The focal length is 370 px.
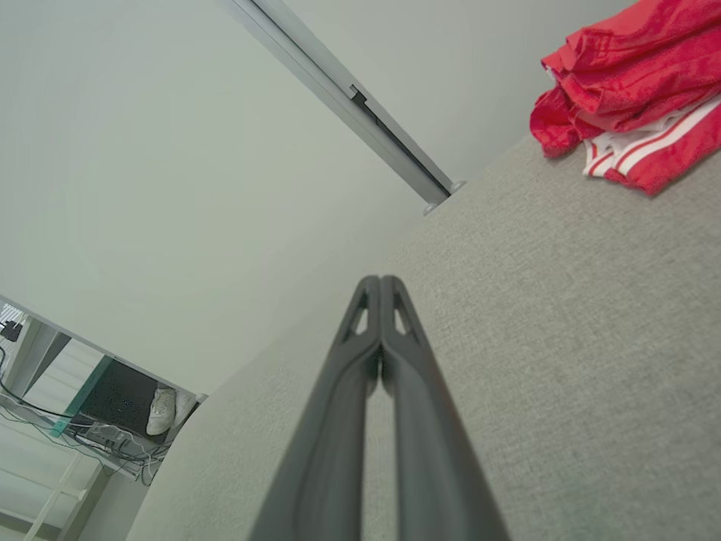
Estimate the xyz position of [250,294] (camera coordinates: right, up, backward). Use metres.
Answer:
(-0.270, -0.057, -0.927)

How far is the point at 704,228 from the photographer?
167 mm

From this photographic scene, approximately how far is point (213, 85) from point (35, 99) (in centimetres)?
34.9

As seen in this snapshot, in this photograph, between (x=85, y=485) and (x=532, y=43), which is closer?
(x=532, y=43)

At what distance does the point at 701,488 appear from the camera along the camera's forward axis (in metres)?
0.12

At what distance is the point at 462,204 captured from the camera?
1.259 ft

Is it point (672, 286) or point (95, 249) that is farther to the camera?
point (95, 249)

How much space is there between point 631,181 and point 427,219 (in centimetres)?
24.3

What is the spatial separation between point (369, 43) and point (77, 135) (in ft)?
1.91

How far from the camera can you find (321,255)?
83.7 cm

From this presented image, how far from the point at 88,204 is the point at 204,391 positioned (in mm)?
664

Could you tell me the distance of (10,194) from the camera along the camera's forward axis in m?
0.81

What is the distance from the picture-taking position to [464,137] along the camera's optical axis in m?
0.65

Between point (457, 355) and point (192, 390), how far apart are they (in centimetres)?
117.5

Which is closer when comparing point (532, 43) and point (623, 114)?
point (623, 114)

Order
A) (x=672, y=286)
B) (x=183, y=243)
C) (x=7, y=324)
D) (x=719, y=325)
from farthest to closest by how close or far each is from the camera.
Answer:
(x=7, y=324) > (x=183, y=243) > (x=672, y=286) > (x=719, y=325)

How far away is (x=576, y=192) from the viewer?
0.25 meters

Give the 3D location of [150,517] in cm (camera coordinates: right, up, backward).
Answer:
(-29.0, -34.1, -51.8)

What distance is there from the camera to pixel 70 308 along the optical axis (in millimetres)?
1013

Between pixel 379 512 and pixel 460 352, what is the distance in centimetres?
10.7

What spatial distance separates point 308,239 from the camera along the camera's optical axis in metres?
0.81

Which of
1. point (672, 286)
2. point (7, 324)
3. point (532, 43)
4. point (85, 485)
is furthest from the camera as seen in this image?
point (85, 485)

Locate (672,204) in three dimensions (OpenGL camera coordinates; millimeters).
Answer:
(171, 36, -187)
